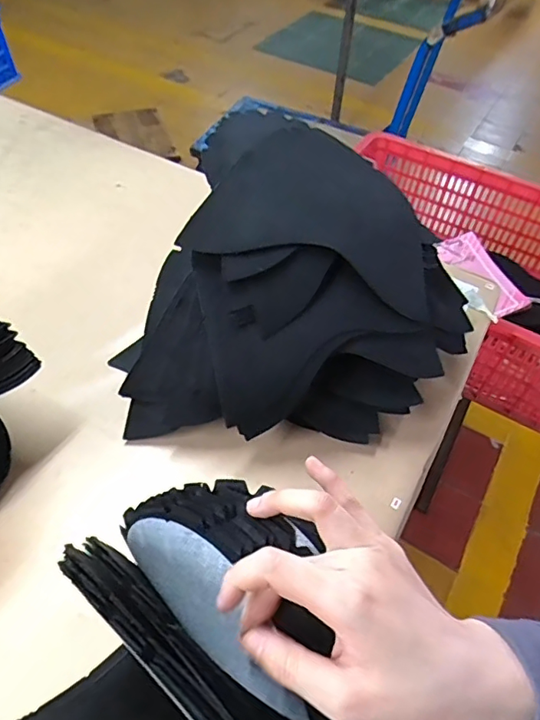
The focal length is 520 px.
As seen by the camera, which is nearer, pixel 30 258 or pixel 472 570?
pixel 30 258

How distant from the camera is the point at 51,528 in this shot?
49.1 cm

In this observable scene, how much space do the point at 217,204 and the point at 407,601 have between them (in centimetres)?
39.3

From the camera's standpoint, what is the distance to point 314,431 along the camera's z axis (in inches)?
21.23

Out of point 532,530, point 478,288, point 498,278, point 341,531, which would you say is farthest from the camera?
point 532,530

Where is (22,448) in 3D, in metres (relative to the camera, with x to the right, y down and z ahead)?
(-0.253, 0.091, 0.533)

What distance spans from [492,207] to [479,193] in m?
0.04

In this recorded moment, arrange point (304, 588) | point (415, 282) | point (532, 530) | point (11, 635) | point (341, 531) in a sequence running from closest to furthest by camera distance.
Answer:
point (304, 588) → point (341, 531) → point (11, 635) → point (415, 282) → point (532, 530)

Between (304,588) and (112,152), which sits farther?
(112,152)

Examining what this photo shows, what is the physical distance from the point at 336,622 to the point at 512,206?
101.8 centimetres

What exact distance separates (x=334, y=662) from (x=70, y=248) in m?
0.66

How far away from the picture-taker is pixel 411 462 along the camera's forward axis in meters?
0.55

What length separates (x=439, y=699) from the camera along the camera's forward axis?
9.73 inches

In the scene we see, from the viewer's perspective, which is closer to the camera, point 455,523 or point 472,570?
point 472,570

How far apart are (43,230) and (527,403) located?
0.80 m

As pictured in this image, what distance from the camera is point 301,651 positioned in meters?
0.26

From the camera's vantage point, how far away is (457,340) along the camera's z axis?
59.2cm

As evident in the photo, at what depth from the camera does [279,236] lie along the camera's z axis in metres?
0.51

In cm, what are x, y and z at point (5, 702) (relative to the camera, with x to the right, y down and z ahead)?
(-20.5, 26.6, 40.4)

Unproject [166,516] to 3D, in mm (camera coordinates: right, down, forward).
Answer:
(-65, 98, 325)

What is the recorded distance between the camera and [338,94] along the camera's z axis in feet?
7.24

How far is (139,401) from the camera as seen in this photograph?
21.02 inches

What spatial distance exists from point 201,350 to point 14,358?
0.17 metres
